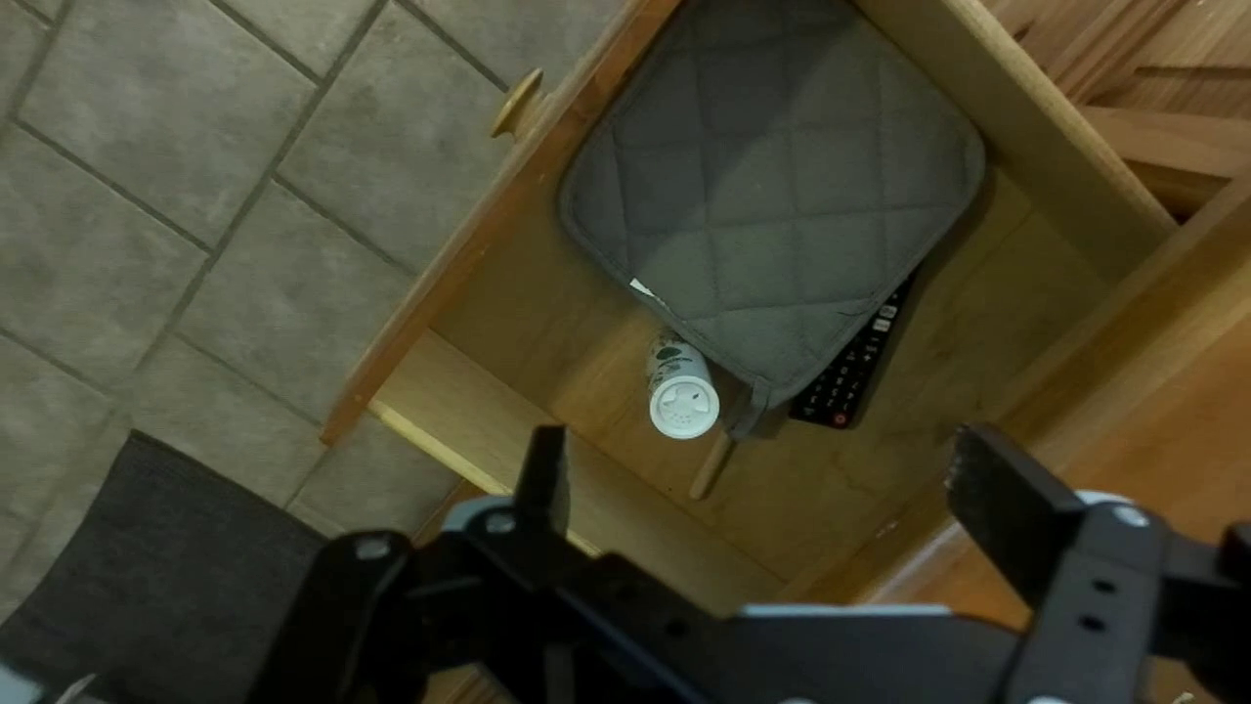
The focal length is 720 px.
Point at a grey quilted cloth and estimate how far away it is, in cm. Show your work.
Position in the image: (775, 174)
Opposite edges: (644, 301), (891, 45)
Size in pixels = sqrt((891 - 644)^2 + (301 - 45)^2) = 356 px
Physical size: about 20.4 cm
Distance = focal length * physical size / size in pixels = 720 * 20.4 / 356 = 41.3 cm
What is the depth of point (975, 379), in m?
0.510
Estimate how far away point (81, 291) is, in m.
1.089
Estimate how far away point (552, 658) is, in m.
0.097
